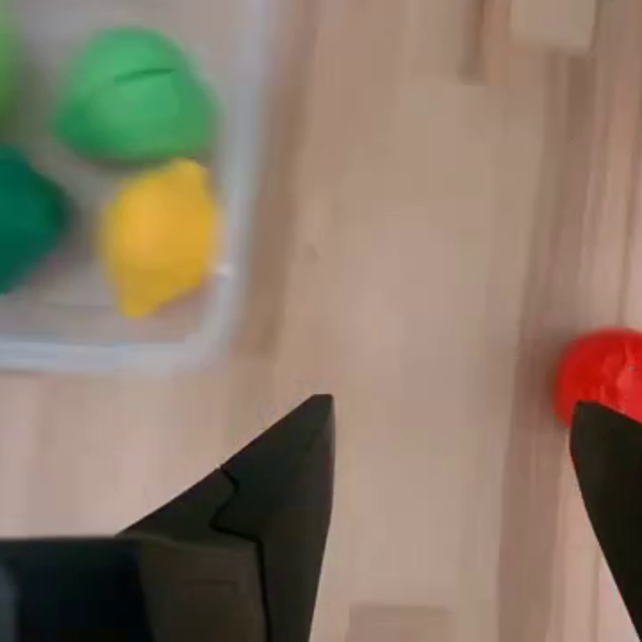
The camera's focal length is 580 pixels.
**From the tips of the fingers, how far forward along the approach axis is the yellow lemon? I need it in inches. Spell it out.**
Four inches.

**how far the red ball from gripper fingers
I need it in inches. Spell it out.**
Six inches.

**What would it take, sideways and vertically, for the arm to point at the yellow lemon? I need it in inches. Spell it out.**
Four inches to the left, one inch up.

